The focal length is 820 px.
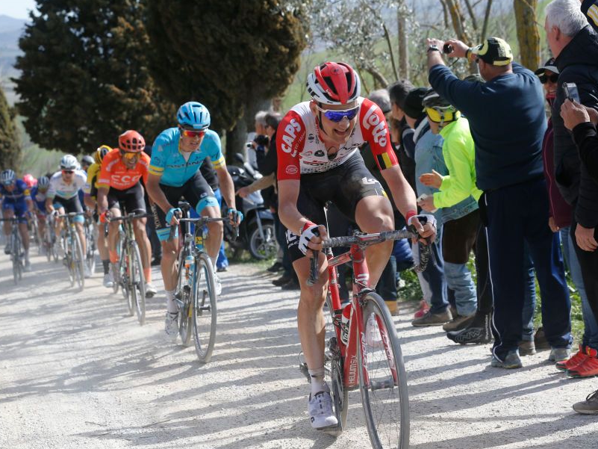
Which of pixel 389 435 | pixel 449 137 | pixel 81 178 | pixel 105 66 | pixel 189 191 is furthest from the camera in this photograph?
pixel 105 66

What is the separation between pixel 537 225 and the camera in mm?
6308

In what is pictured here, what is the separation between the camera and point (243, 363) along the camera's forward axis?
7.46 meters

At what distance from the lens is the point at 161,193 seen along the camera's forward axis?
8.60 m

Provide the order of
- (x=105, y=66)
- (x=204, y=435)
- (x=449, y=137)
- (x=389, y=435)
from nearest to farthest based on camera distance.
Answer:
1. (x=389, y=435)
2. (x=204, y=435)
3. (x=449, y=137)
4. (x=105, y=66)

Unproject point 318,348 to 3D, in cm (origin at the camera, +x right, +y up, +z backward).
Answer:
(12, -79, -524)

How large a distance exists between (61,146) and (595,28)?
122 ft

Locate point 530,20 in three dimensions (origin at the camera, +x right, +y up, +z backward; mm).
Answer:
(3987, 3513, -14347)

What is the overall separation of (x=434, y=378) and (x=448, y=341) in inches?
49.6

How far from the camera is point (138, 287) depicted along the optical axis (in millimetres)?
10244

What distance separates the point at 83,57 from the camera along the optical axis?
3918 centimetres

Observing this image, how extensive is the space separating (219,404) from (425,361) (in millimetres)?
1788

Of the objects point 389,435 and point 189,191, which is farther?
point 189,191

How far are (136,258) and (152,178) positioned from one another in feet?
7.06

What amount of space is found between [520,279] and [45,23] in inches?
1490

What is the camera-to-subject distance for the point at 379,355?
4404mm

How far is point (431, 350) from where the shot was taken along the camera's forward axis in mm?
7251

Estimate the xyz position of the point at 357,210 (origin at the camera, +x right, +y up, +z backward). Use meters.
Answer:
(0.38, 0.09, -5.40)

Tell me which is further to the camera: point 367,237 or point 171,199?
point 171,199

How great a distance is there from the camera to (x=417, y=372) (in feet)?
21.5

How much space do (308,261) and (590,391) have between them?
2211 millimetres

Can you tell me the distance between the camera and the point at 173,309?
8573 mm

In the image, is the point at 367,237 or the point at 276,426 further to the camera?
the point at 276,426
